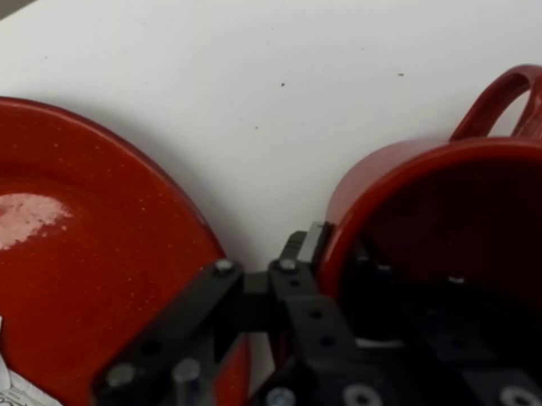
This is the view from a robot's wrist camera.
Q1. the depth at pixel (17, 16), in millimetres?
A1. about 206 mm

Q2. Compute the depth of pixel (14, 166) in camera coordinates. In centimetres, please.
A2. about 21.2 cm

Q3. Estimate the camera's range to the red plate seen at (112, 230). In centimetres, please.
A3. about 22.1 cm

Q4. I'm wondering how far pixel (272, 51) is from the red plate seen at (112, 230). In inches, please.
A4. about 4.9 in

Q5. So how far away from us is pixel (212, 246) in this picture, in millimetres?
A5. about 193 mm

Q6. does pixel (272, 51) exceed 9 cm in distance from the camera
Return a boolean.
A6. true

